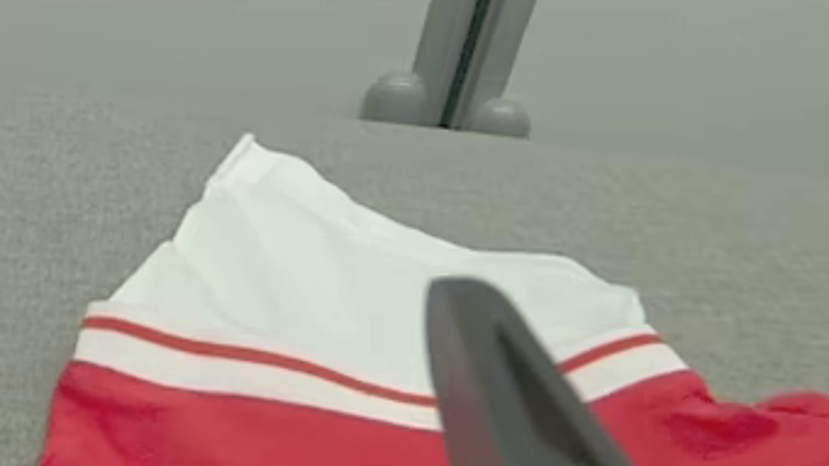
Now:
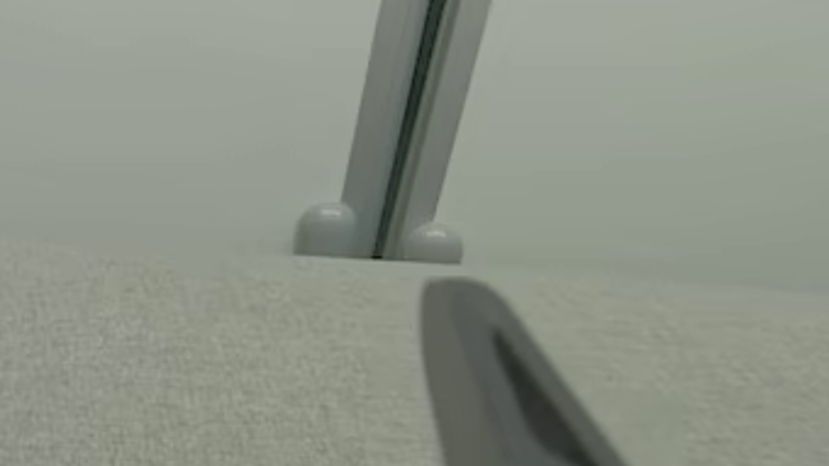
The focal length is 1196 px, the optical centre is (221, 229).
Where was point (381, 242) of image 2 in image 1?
[451, 107]
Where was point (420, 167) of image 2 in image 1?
[494, 37]
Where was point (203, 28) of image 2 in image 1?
out of view
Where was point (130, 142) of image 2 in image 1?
out of view
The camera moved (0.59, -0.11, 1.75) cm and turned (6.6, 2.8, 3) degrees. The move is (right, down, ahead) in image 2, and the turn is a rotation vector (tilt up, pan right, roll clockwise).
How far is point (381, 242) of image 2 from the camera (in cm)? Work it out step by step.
In image 1: (451, 107)
Lens distortion: small
With the camera's turn undone = (451, 107) rotated by (-6.6, -2.8, -3) degrees = (387, 235)
Shift in y = 235 - 242 = -7 px, too small to triangulate
Estimated depth ≈ 80.9 cm
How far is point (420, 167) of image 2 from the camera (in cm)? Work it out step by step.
In image 1: (494, 37)
Lens distortion: small
With the camera's turn undone = (494, 37) rotated by (-6.6, -2.8, -3) degrees = (424, 165)
Shift in x = 424 - 420 = 4 px, too small to triangulate
Estimated depth ≈ 77.3 cm
